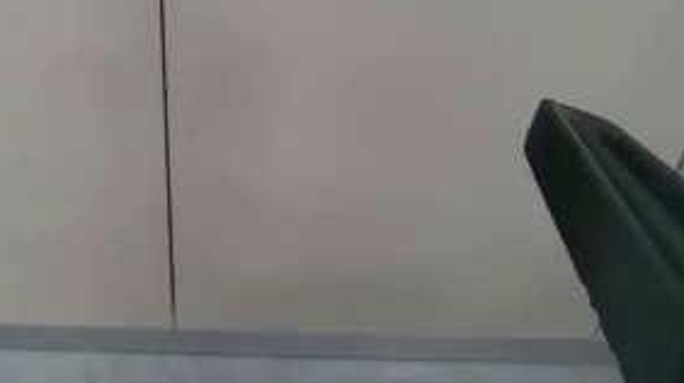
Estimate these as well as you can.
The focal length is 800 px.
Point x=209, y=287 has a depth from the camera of 643 mm.
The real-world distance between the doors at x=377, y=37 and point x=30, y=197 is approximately 270 mm.
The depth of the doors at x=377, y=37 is 495 mm.
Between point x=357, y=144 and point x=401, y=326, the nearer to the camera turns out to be point x=357, y=144.
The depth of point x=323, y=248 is 623 mm.
